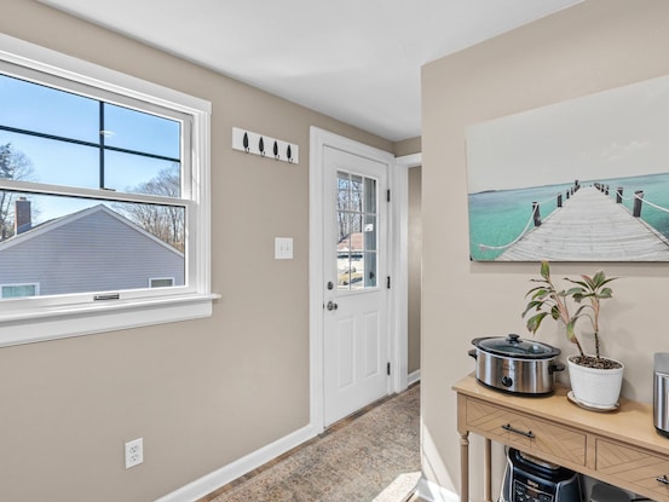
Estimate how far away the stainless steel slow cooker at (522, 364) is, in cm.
138.8
